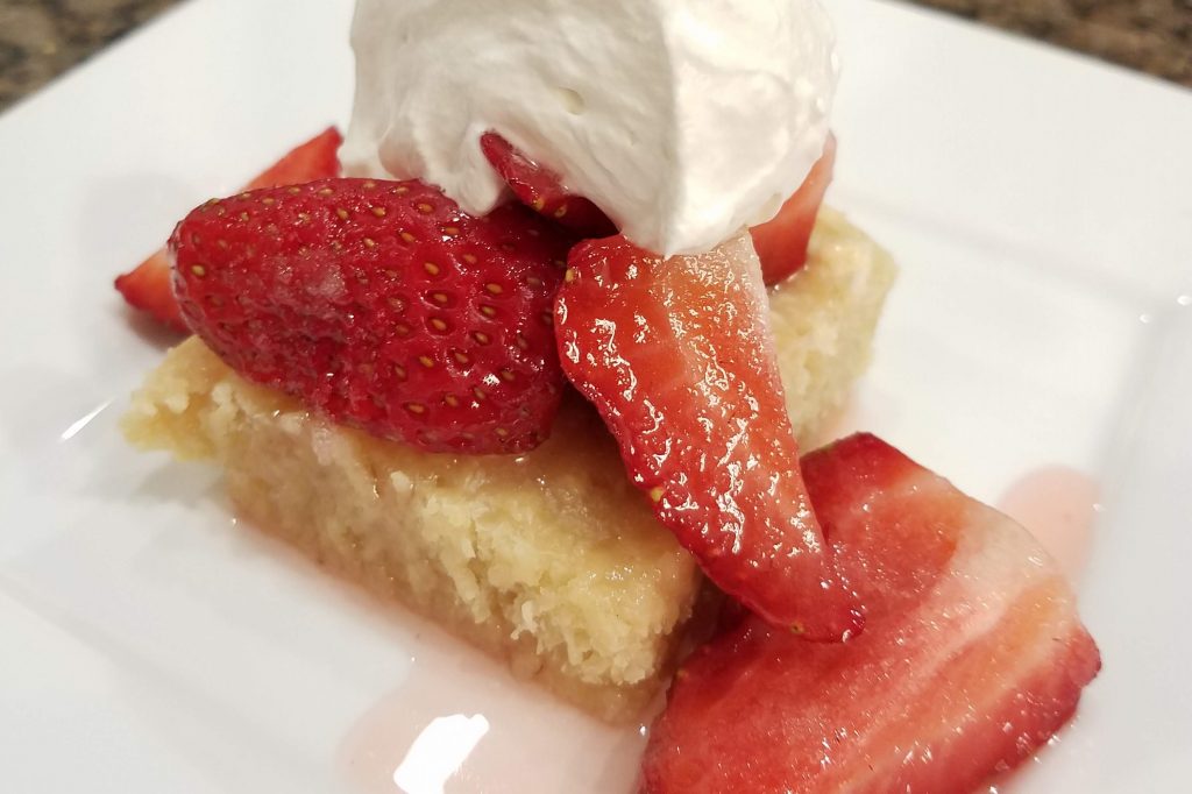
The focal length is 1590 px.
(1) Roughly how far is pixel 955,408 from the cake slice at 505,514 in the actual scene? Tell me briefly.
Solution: approx 6.6 cm
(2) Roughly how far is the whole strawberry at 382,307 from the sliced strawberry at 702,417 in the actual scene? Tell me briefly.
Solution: approx 3.2 cm
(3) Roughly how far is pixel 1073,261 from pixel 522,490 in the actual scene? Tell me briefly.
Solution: approx 8.7 cm
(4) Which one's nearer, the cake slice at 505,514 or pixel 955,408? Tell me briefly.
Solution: The cake slice at 505,514, I think.
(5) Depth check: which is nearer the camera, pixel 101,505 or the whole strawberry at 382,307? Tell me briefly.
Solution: The whole strawberry at 382,307, I think.
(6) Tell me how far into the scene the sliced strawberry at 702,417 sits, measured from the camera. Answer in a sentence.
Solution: I'd say 14.9 cm.
